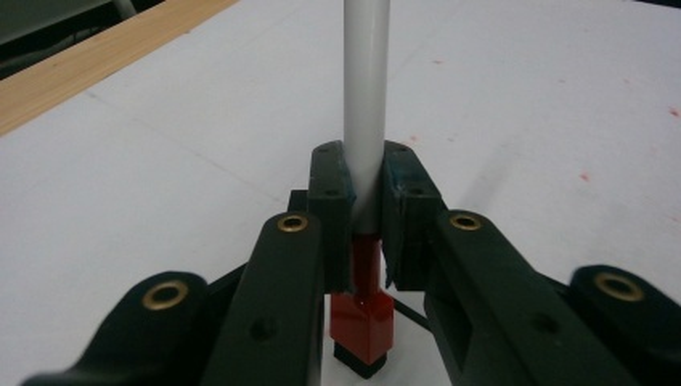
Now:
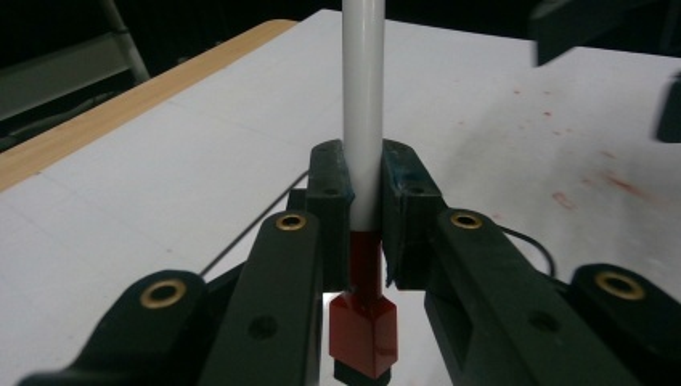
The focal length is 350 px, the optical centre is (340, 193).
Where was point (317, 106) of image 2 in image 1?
[328, 120]
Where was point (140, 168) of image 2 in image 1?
[7, 240]
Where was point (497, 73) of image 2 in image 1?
[627, 68]
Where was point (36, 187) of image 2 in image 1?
out of view
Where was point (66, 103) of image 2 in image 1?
[41, 40]
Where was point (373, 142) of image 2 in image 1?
moved
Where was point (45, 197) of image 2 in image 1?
out of view
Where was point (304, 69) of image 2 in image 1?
[310, 43]
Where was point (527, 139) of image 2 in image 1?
out of view
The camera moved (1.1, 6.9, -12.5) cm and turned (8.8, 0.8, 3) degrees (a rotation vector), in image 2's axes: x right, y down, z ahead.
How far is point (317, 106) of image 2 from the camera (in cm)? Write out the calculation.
Match in image 1: (328, 120)
Lens distortion: small
Corrected for the turn = (328, 120) rotated by (-8.8, -0.8, -3) degrees = (321, 176)
Parallax in y = 176 - 106 = 70 px
Pixels from centre = 176 - 193 = -17 px
Depth = (focal length * move down - pixels from centre * move ahead) / parallax = (350 * 6.9 - (-17) * (-12.5)) / 70 = (2415 - 212.5) / 70 = 2202.5 / 70 = 31.5 cm
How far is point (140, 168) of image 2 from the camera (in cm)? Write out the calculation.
Match in image 1: (7, 240)
Lens distortion: small
Corrected for the turn = (7, 240) rotated by (-8.8, -0.8, -3) degrees = (-11, 316)
Parallax in x = -11 - 140 = -151 px
Pixels from centre = -11 - 340 = -351 px
Depth = (focal length * move right - pixels from centre * move ahead) / parallax = (350 * 1.1 - (-351) * (-12.5)) / (-151) = (385 - 4387.5) / (-151) = -4002.5 / (-151) = 26.5 cm
